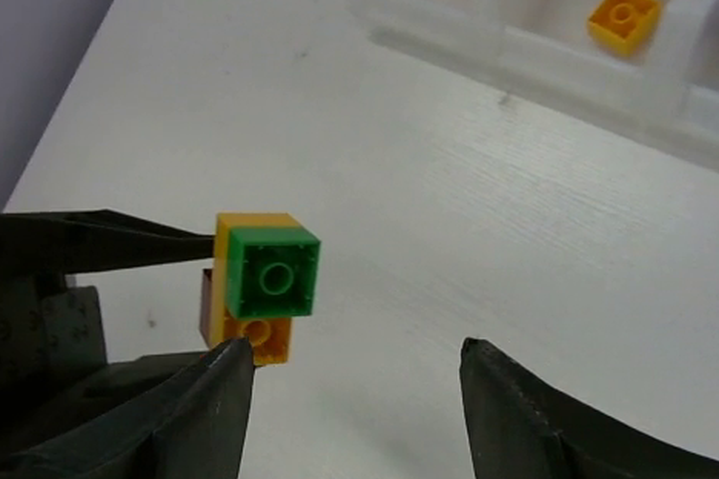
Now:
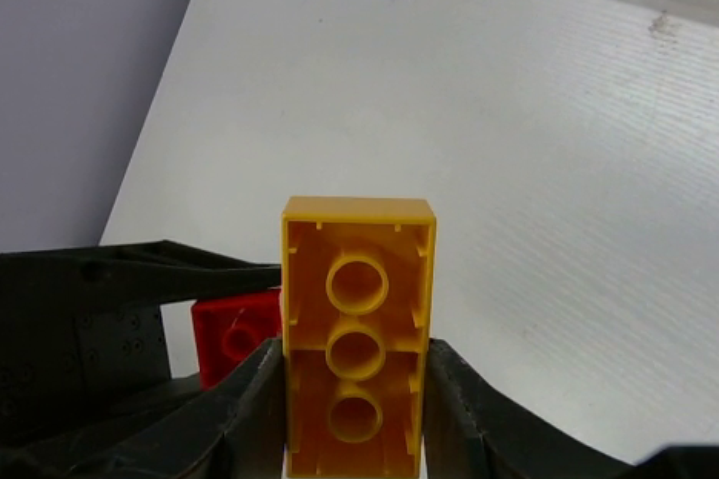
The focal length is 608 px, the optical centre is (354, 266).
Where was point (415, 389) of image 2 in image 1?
moved
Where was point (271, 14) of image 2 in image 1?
[177, 61]
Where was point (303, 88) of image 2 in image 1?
[209, 128]
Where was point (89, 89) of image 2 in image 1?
out of view
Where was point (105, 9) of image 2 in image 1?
[1, 38]
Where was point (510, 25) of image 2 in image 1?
[395, 91]
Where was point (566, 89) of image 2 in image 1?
[438, 143]
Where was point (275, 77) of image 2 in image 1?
[181, 116]
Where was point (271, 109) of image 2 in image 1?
[175, 145]
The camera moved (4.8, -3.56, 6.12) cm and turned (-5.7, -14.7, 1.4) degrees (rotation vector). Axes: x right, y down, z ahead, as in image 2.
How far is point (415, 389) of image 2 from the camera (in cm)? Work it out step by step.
Match in image 1: it moved, so can't triangulate
Estimated depth ≈ 13.5 cm
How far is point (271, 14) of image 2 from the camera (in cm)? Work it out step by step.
Match in image 1: (177, 61)
Lens distortion: small
Corrected for the turn = (177, 61) rotated by (5.7, 14.7, -1.4) degrees = (329, 4)
Parallax in x = 329 - 271 = 58 px
Pixels from centre = 329 - 354 = -25 px
Depth = (focal length * move right - pixels from centre * move ahead) / parallax = (608 * 4.8 - (-25) * 6.12) / 58 = (2918.4 - (-153)) / 58 = 3071.4 / 58 = 53.0 cm
